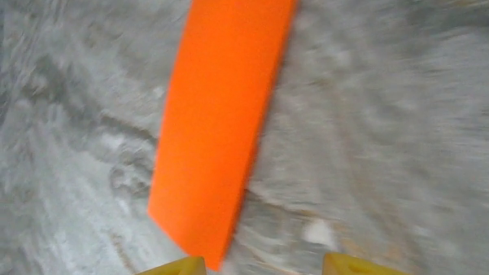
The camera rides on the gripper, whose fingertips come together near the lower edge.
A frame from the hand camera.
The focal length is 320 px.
How far ahead of the fingertips, in the direction they point, is the paper at (220, 117), in cm? A rough figure will do.
=> 15 cm.
Please report the left/right offset of the paper at (220, 117) from the gripper. Give it in cm. A rough figure will do.
=> 3 cm left.
